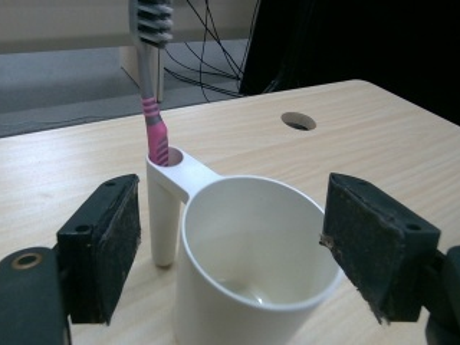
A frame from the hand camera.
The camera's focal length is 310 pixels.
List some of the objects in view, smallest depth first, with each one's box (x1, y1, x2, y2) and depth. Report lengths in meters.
1. pink and gray toothbrush: [129, 0, 172, 167]; 0.132 m
2. white plastic cup: [147, 147, 342, 345]; 0.206 m

